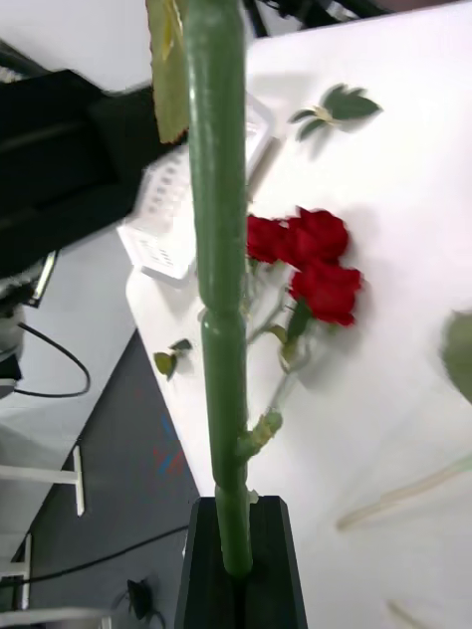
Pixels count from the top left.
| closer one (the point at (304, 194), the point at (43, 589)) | point at (304, 194) |
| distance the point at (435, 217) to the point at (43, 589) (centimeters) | 362 |
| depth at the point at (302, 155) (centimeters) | 63 |
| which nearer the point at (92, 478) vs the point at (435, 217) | point at (435, 217) |
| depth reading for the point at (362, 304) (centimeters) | 45 |
